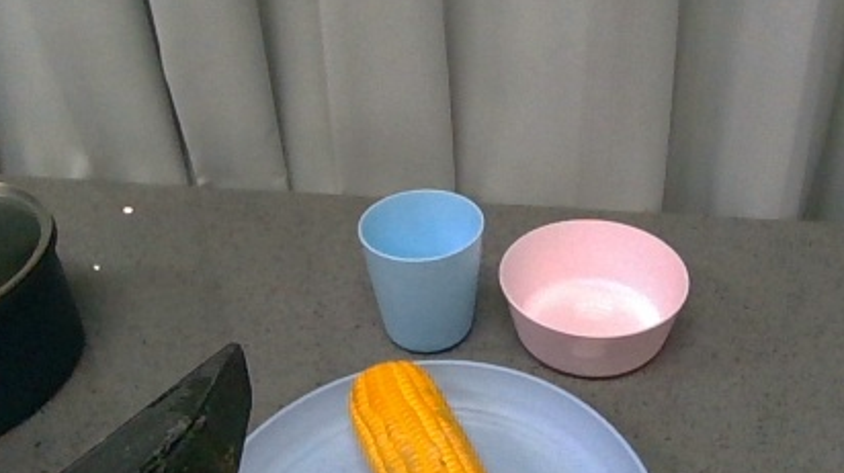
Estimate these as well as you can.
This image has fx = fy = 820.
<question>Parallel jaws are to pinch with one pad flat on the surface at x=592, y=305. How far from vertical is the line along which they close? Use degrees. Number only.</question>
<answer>5</answer>
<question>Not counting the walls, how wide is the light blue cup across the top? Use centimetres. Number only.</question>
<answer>7.0</answer>
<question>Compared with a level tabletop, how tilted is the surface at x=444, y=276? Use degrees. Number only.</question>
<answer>79</answer>
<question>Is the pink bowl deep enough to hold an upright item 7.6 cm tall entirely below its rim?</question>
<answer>No.</answer>
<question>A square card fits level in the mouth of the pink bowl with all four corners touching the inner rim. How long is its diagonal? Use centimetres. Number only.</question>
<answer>11.1</answer>
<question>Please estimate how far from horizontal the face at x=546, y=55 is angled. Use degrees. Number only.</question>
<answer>89</answer>
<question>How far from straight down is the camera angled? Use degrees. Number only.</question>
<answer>56</answer>
